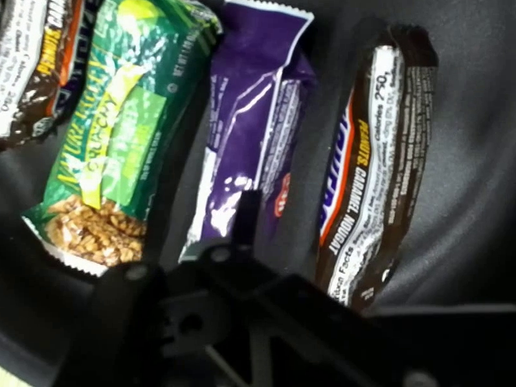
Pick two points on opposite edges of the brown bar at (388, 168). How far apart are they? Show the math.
Physical size: about 3.7 cm
Endpoints: (332, 154), (422, 177)
Size in the image = sqrt((422 - 332)^2 + (177 - 154)^2) = 93 px
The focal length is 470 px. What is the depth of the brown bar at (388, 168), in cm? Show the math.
Depth = focal length * physical size / size in the image = 470 * 3.7 / 93 = 18.7 cm
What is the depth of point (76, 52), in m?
0.183
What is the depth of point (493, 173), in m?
0.193
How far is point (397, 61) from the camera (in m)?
0.157
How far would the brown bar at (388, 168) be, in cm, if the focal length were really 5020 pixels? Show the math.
Depth = focal length * physical size / size in the image = 5020 * 3.7 / 93 = 199.7 cm
